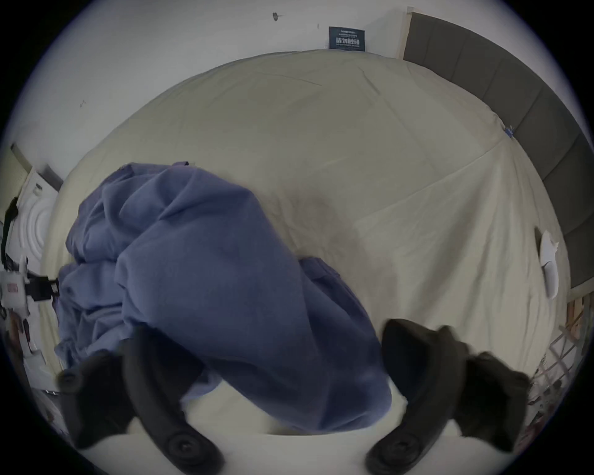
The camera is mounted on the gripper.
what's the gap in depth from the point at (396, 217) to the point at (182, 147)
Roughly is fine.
6cm
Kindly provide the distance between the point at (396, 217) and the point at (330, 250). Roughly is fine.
6cm
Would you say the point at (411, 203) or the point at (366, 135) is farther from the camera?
the point at (366, 135)
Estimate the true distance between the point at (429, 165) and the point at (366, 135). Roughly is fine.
8cm
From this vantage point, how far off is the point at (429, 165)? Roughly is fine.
15cm
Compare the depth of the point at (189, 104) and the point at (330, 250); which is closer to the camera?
the point at (330, 250)
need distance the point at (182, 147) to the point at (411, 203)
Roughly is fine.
28cm
